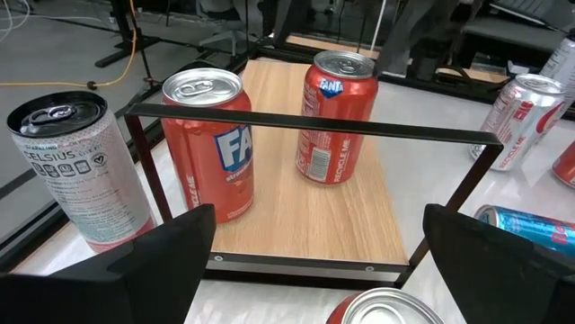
- In the tool frame, what's the up-or-down component of the offset to the blue can at <550, 232> from the tool axis?
- Down 9.9 cm.
- What do the fingertips have to move, sideways, up/down and forward/back, to reach the red can at <210, 145>?
- Left 6.3 cm, up 0.2 cm, forward 9.0 cm.
- how much sideways and how much vertical for the gripper to target the black-topped can at <63, 125>
- Left 15.0 cm, up 1.8 cm.
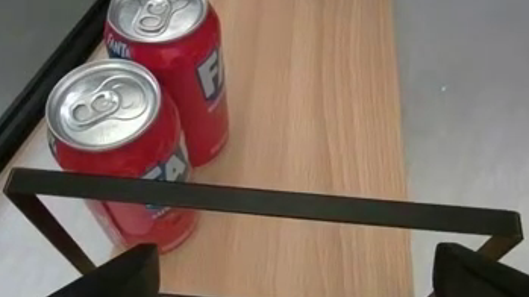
- In the tool frame, what's the up-or-down component of the offset to the red can at <162, 20> from the tool axis?
- Up 4.6 cm.
